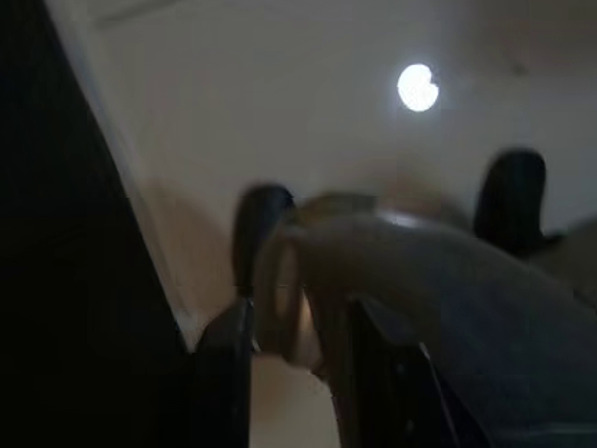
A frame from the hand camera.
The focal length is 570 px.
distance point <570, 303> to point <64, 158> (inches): 21.3
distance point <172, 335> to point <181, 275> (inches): 2.8
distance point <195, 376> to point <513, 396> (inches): 3.0
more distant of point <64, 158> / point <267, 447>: point <267, 447>
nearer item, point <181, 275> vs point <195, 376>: point <195, 376>
